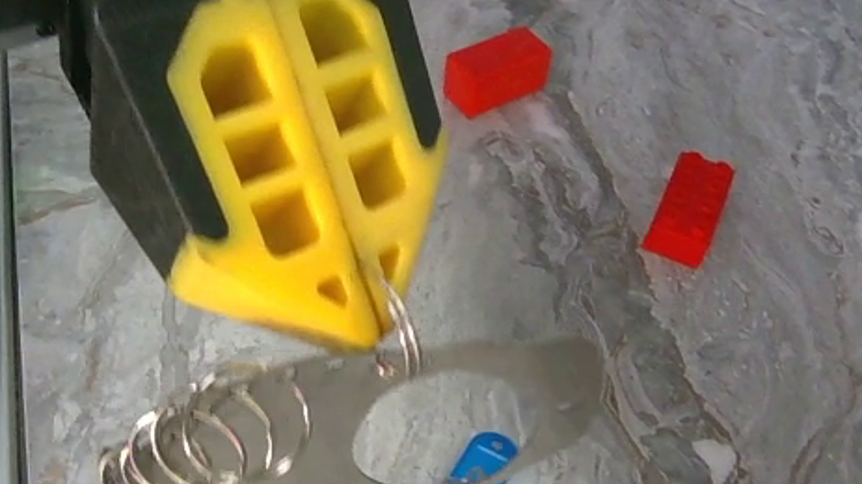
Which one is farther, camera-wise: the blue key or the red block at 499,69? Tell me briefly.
The red block is the farther one.
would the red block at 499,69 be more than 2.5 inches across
No.
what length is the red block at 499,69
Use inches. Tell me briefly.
Estimated 2.7 inches.
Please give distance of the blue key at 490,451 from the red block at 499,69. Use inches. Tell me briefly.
It comes to 9.2 inches.
